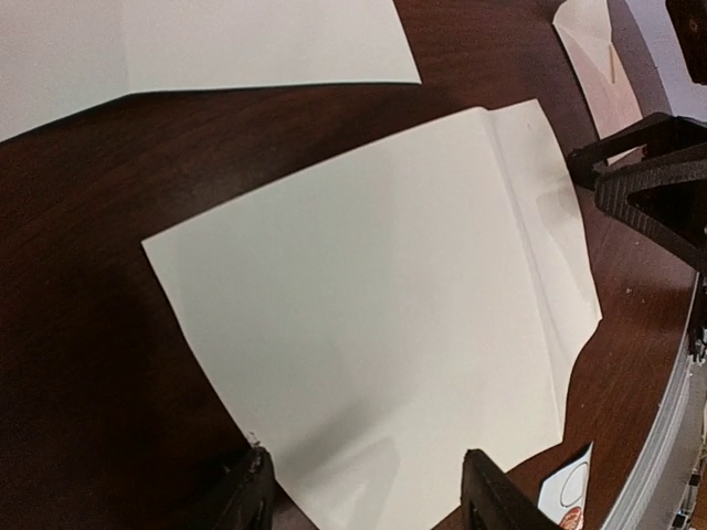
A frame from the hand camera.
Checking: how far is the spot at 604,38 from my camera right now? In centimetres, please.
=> Approximately 26.6 cm.
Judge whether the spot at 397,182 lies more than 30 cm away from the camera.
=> No.
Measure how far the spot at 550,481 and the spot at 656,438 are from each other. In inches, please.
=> Around 10.5 in.
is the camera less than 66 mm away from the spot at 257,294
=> No.
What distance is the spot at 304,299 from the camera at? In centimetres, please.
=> Roughly 10.4 cm from the viewpoint.
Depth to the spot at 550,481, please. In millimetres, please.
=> I'd say 172 mm.
